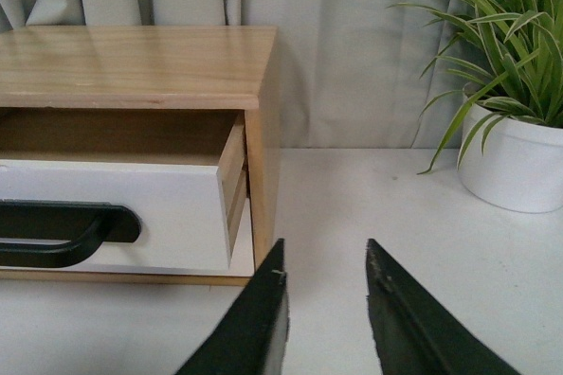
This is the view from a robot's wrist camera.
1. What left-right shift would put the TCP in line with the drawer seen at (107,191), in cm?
left by 11.4
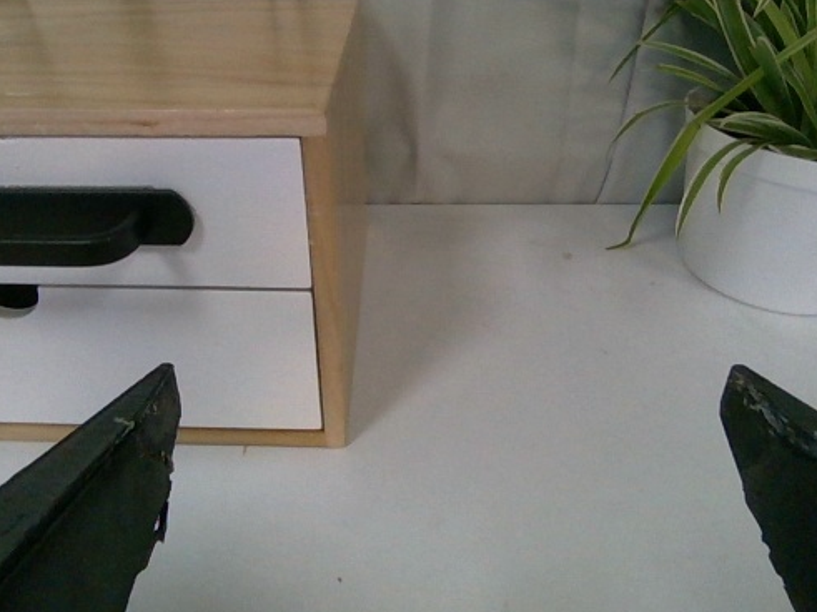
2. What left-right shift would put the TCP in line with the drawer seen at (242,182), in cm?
left by 7.1
